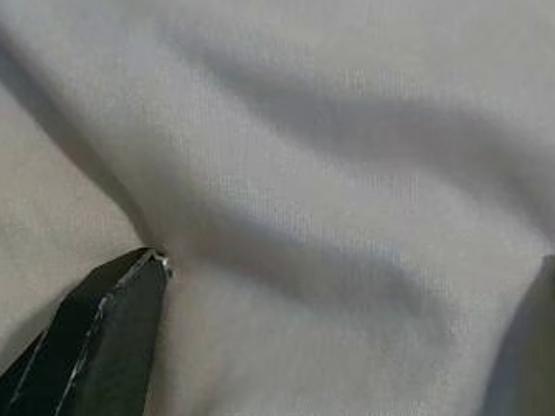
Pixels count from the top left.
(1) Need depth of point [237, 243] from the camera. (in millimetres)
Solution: 104 millimetres
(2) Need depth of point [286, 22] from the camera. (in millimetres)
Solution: 114 millimetres
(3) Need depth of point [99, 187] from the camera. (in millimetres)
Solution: 109 millimetres
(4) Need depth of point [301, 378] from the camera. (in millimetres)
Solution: 98 millimetres
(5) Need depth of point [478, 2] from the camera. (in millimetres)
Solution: 120 millimetres
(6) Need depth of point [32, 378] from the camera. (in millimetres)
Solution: 76 millimetres
